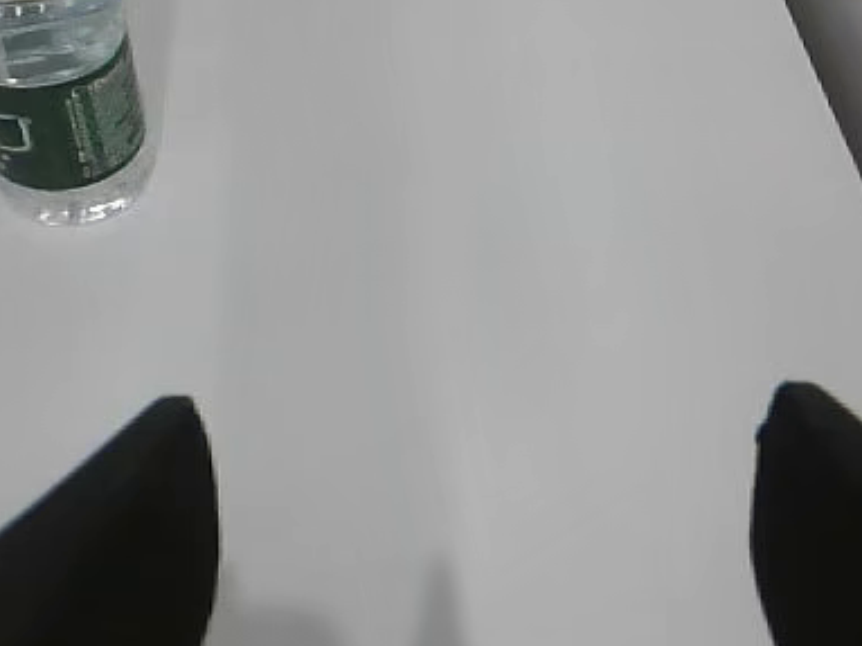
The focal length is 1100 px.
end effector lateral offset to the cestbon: Left: 14.1cm
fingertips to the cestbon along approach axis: 24.6cm
